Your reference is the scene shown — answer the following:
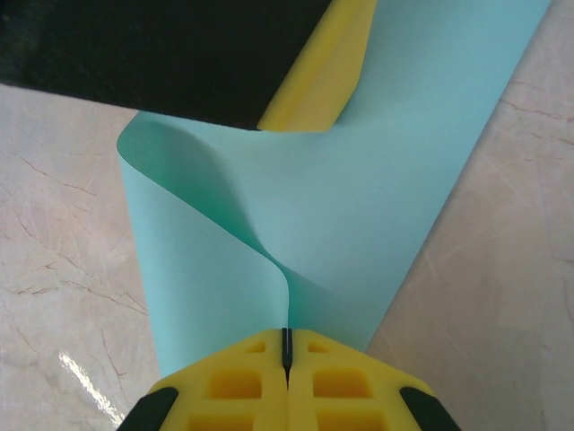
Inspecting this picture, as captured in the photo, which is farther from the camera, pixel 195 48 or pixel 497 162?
pixel 497 162

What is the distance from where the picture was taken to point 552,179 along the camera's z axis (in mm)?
77

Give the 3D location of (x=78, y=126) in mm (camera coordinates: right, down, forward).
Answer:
(-76, -34, 129)

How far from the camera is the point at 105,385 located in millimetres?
119

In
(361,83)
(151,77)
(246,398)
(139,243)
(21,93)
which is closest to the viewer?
(151,77)

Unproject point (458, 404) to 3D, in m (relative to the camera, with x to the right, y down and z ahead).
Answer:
(0.041, 0.044, 0.082)

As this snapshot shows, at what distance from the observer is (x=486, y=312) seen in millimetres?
81

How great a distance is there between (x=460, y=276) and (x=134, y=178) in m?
0.102

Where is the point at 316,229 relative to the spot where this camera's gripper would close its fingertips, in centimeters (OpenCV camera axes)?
(0.8, -3.2, 0.3)

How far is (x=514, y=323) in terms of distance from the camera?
0.079 meters

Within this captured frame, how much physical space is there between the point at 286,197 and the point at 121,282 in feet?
0.213

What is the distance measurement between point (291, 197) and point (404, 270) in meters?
0.035

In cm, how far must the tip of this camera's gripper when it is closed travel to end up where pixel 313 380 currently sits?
2.7

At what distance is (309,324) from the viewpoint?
0.095 metres

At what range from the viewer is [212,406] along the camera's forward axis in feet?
0.188

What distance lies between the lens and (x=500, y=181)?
81 mm

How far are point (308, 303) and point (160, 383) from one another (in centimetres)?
4.3

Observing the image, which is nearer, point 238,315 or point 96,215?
point 238,315

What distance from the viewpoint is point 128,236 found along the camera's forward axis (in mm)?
118

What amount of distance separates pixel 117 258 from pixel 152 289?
0.060ft

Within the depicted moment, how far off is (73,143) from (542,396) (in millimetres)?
159

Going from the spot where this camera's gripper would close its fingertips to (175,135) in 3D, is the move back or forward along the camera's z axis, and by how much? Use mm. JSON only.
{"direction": "forward", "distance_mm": 20}

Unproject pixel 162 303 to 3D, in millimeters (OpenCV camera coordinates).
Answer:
(-38, 27, 110)

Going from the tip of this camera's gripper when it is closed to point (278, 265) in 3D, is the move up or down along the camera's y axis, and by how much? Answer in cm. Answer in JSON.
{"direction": "up", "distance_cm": 2.2}

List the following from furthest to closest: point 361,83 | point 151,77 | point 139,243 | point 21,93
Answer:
point 21,93 → point 139,243 → point 361,83 → point 151,77

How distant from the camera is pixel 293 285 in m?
0.097

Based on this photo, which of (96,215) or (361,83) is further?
(96,215)
